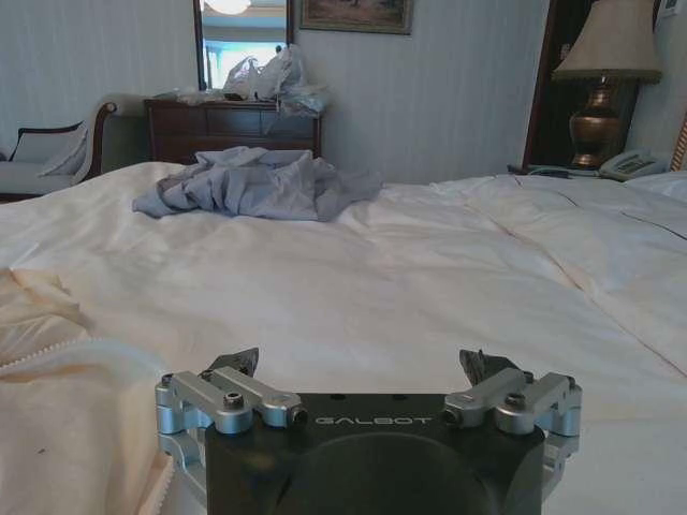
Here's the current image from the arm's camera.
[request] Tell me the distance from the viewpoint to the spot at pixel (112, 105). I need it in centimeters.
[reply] Somewhere near 246.9 cm.
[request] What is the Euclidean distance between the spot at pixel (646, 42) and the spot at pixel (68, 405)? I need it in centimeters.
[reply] About 226.8 cm, straight-line.
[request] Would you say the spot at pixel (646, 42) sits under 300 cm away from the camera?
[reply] Yes
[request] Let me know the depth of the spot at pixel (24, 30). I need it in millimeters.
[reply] About 3010 mm from the camera.
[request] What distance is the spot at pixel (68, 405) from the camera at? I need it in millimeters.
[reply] About 295 mm from the camera.
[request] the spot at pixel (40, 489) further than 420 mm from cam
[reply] No
